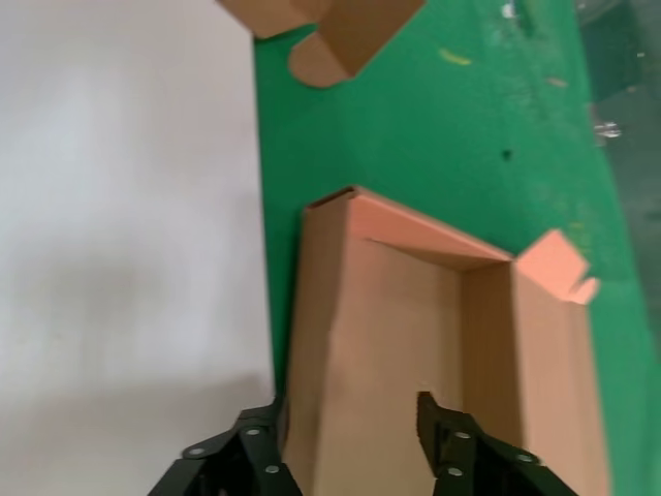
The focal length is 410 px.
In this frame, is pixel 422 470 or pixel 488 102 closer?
pixel 422 470

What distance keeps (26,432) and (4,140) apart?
138 millimetres

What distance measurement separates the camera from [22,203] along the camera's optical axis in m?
0.193

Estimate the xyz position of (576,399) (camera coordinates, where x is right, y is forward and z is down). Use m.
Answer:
(0.261, 0.428, 0.159)

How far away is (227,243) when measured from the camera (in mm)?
250

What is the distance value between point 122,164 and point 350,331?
0.583 feet

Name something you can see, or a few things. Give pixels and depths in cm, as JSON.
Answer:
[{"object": "box", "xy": [392, 330], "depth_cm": 30.9}]

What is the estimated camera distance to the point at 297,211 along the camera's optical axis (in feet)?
0.942

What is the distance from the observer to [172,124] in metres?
0.248

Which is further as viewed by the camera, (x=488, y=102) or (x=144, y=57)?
(x=488, y=102)

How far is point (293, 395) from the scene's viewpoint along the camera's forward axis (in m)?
0.240

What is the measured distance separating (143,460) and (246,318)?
0.089m

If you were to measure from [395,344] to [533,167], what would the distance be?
32.9 cm

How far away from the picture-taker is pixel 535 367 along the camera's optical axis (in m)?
0.371

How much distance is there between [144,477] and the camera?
7.72 inches

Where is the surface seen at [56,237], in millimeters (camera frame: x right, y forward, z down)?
(-137, 198, -7)

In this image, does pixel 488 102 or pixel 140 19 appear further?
pixel 488 102

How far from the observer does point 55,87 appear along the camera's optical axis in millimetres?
214
